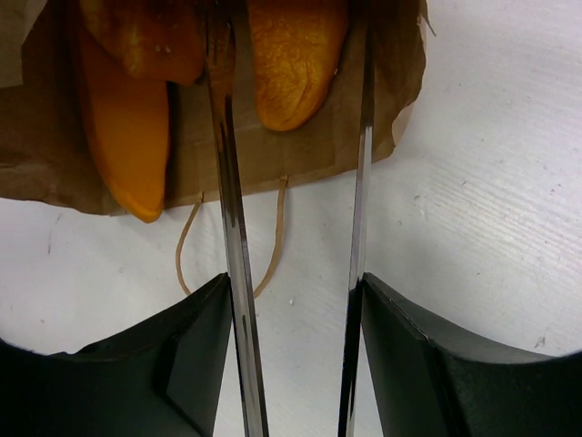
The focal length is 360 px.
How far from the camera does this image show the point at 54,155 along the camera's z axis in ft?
0.738

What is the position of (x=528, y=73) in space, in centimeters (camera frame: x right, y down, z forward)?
(12.8, -8.4, 19.6)

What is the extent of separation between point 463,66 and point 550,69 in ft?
0.145

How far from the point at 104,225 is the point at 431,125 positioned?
0.920ft

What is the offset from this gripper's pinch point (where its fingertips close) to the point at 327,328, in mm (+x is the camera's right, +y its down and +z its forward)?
(21, 50, 85)

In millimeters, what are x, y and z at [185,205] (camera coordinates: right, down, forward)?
(-89, -15, 281)

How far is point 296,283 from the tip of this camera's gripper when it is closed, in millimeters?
98

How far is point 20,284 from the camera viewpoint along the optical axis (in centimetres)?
36.1

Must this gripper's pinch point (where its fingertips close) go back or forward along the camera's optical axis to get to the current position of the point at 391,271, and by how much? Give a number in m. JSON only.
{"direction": "forward", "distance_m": 0.071}

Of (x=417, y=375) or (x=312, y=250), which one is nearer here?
(x=417, y=375)

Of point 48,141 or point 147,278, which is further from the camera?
point 147,278

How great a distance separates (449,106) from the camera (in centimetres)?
21.2

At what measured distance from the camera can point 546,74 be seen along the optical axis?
193 mm

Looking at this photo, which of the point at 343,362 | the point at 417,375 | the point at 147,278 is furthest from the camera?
the point at 147,278

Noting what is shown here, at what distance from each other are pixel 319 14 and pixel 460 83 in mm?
92

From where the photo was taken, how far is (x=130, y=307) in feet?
0.989

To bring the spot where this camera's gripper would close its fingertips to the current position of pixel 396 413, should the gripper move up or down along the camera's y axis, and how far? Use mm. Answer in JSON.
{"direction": "down", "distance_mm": 34}

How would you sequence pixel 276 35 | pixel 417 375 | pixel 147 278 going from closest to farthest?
pixel 417 375, pixel 276 35, pixel 147 278

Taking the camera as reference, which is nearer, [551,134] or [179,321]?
[179,321]

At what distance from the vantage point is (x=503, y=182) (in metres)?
0.199

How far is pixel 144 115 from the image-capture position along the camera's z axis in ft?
0.810

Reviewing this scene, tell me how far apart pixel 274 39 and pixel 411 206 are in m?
0.129

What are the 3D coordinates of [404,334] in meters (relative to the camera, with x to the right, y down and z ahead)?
(0.027, 0.028, 0.090)

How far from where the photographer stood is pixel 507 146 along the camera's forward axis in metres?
0.199

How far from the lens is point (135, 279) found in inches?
11.82

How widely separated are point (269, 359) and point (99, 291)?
174 millimetres

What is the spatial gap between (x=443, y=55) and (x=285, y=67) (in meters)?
0.095
